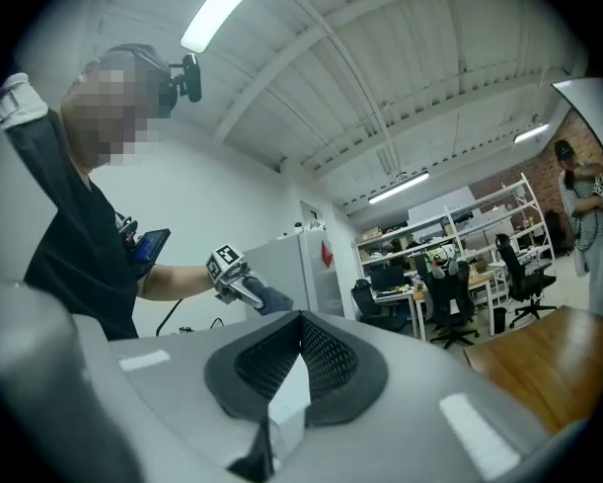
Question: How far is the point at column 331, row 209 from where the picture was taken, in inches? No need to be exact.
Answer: 89in.

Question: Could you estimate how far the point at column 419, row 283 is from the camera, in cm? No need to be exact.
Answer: 174cm.

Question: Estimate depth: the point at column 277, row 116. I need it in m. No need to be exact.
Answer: 1.30m.

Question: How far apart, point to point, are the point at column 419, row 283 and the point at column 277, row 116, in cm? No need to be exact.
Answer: 277cm.

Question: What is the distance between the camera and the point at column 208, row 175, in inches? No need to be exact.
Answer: 44in.

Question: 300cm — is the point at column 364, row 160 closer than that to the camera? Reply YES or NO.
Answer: YES.

